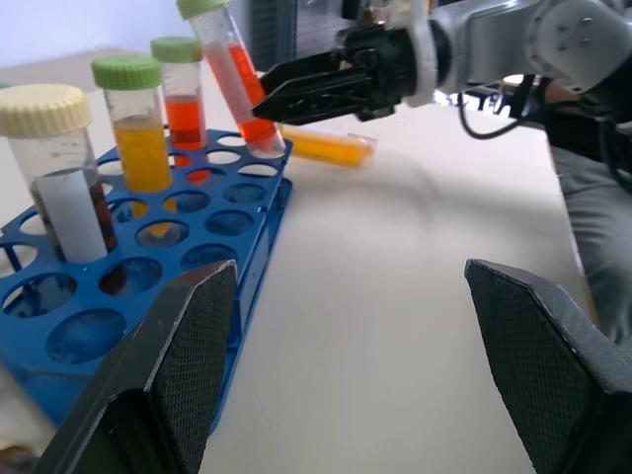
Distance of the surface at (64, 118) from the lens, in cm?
Somewhere near 15.1 centimeters.
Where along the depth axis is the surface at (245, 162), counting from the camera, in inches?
Depth: 10.8 inches.
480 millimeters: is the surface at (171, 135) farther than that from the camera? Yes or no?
No
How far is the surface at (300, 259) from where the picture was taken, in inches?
Depth: 10.8 inches.
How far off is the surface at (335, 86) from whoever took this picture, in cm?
25.0 centimeters or so.
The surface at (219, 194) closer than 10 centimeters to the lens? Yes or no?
No
